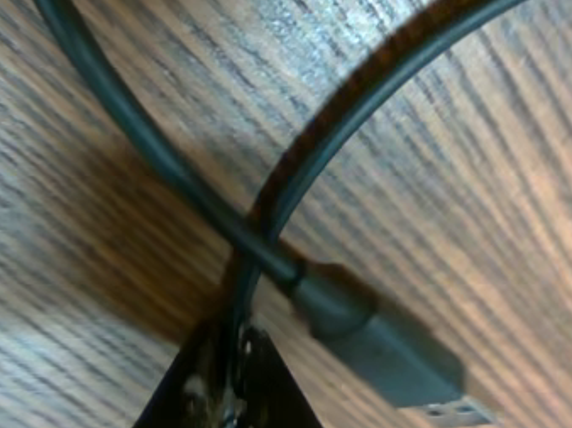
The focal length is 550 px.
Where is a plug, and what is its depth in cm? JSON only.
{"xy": [374, 335], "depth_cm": 9.4}
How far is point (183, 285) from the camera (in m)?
0.091
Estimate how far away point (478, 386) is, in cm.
10.9
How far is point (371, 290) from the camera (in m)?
0.097
